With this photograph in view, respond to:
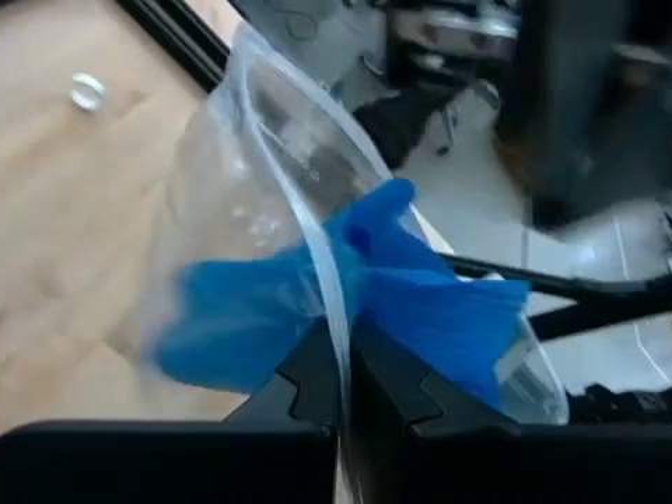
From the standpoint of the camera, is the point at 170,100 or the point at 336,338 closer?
the point at 336,338

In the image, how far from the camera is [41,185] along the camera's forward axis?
371 mm

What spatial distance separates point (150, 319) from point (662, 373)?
4.521 m

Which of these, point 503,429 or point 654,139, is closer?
point 503,429

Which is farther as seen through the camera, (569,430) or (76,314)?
(76,314)

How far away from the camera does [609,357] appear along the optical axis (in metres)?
3.336

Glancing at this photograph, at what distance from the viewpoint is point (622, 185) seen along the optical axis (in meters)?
0.136

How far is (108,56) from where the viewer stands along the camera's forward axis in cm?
47.4

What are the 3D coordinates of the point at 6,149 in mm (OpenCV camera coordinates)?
(-281, -88, 363)

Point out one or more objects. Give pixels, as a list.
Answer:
- clear crinkly plastic bag (270,182)

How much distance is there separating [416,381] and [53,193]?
0.407m

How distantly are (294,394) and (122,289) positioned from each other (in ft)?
1.216

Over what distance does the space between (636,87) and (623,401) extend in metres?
0.769

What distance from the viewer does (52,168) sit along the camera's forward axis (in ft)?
1.259

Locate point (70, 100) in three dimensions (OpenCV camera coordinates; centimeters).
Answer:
(-25.9, -14.8, 42.2)

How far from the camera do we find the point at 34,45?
0.417 meters

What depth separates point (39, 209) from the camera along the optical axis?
0.363m

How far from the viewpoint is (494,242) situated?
9.678ft
